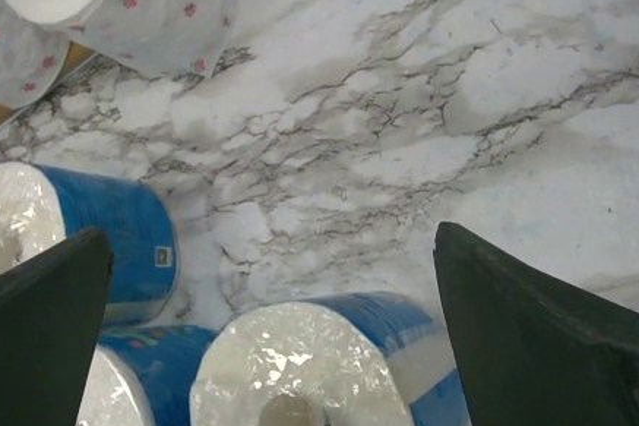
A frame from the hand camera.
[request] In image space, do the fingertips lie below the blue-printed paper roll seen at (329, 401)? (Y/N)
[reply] N
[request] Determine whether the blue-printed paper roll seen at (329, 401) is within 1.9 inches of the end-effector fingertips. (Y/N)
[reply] N
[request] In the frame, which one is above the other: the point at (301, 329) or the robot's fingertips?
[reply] the robot's fingertips
